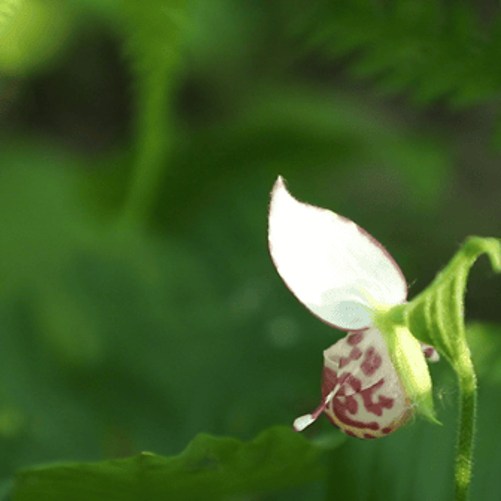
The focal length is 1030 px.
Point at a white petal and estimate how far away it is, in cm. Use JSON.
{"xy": [331, 263], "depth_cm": 12.1}
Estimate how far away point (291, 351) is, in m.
0.233
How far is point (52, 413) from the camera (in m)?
0.228
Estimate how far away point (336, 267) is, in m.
0.121
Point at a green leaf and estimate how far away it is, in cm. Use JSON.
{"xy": [127, 495], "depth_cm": 17.1}
